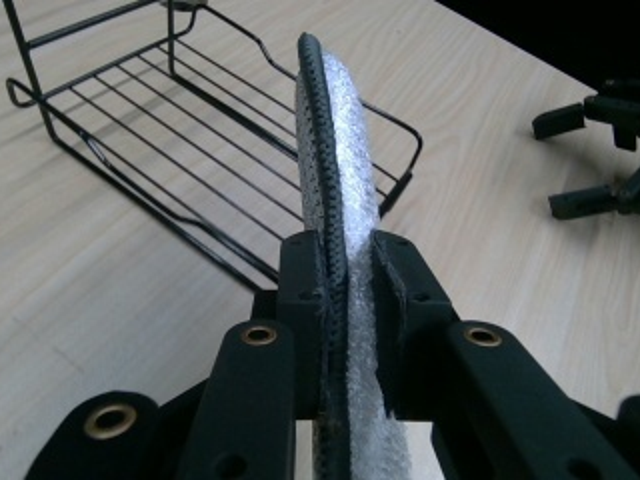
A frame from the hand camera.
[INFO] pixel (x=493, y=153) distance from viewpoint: 38.5 centimetres
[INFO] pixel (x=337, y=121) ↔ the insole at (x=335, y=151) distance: 1.7 centimetres
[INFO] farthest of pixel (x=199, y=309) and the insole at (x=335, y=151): pixel (x=199, y=309)
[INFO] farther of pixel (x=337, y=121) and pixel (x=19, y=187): pixel (x=19, y=187)
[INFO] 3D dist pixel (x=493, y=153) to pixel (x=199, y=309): 28.9 centimetres
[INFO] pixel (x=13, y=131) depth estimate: 26.6 centimetres
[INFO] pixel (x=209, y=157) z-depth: 29.5 centimetres
